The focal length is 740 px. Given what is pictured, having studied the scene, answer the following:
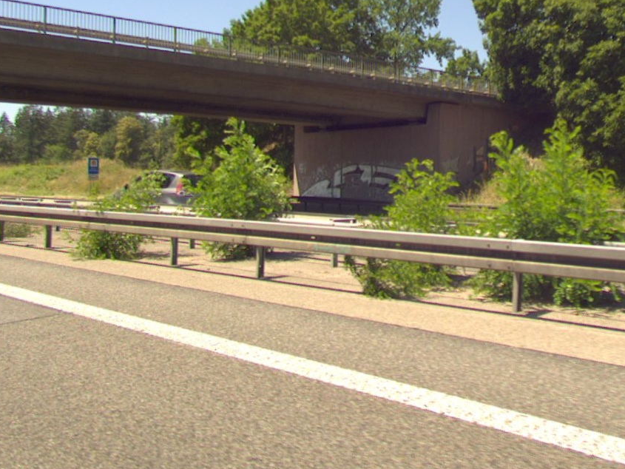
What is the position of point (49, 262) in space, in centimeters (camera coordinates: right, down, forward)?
(-401, 39, 1224)

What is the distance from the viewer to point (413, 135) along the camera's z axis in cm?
4111

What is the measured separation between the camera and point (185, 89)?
106 ft

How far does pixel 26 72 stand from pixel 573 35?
932 inches

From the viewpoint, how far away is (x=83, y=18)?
2776cm

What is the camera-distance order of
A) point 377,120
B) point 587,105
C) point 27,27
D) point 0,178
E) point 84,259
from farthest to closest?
point 0,178
point 377,120
point 587,105
point 27,27
point 84,259

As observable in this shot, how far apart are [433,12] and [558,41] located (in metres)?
27.2

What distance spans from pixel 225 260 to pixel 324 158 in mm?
34804

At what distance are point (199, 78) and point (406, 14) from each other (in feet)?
94.5

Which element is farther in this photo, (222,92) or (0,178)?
(0,178)

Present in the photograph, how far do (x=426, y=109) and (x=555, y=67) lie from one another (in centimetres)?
869

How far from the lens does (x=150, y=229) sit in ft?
37.2

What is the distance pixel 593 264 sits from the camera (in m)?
6.31

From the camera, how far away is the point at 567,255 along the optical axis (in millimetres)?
6577

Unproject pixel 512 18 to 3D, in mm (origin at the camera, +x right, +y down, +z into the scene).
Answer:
(10885, -11419, 38417)

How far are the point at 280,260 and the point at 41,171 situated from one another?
68.8m

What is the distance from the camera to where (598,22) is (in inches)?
1249

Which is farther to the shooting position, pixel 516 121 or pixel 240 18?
pixel 240 18

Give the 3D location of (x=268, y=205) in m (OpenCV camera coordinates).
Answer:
(-0.69, -0.48, 12.58)

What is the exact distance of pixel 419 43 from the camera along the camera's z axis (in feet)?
181

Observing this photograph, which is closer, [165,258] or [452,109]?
[165,258]

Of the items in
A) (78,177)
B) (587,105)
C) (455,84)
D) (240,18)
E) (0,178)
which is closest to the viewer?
(587,105)

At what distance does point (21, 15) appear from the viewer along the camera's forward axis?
2655cm
